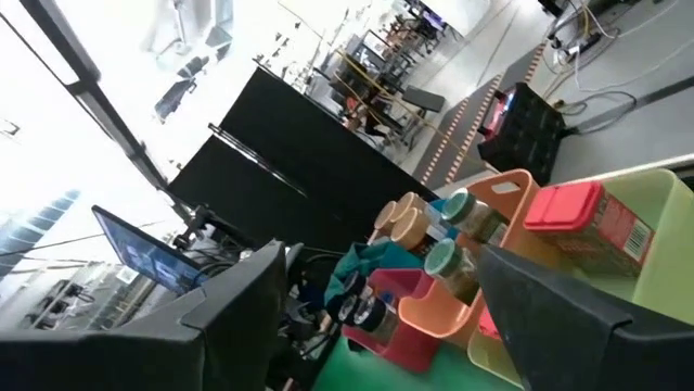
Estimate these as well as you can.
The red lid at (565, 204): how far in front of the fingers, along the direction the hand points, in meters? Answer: 0.179 meters along the approach axis.
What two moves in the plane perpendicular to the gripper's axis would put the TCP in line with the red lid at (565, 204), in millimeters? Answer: Shift 168 millimeters right and 53 millimeters down.
